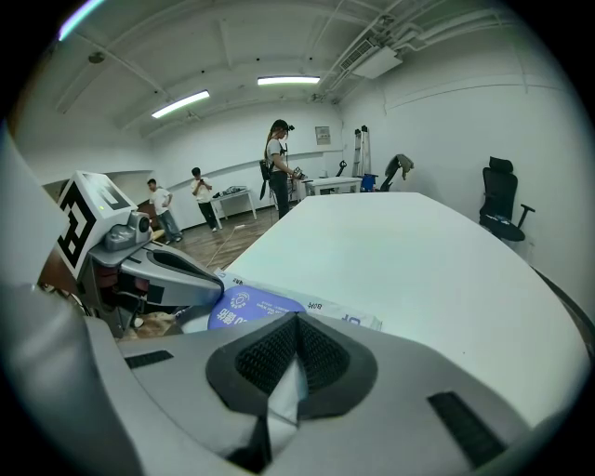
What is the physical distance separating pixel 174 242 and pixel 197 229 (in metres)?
0.76

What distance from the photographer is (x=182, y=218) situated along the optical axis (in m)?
3.46

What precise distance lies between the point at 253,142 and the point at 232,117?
0.90 meters

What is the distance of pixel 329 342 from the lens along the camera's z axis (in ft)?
0.25

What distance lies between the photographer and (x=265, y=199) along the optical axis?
3.98m

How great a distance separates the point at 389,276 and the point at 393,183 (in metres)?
3.33

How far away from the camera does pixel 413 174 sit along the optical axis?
203.0 cm

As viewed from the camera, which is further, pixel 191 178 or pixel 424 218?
pixel 191 178

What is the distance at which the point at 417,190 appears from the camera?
205.0cm

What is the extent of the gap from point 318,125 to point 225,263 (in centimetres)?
425.0

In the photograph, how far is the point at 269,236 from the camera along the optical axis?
0.34 metres

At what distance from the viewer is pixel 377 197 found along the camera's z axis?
561 millimetres

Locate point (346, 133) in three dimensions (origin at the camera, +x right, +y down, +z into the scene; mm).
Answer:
(1410, -3182, 3399)

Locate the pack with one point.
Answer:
[246, 308]

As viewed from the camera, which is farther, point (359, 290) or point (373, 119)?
point (373, 119)

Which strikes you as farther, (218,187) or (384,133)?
(218,187)

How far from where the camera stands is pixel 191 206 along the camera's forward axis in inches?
134.92

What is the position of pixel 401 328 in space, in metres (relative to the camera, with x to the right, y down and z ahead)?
(0.103, 0.087, 0.108)
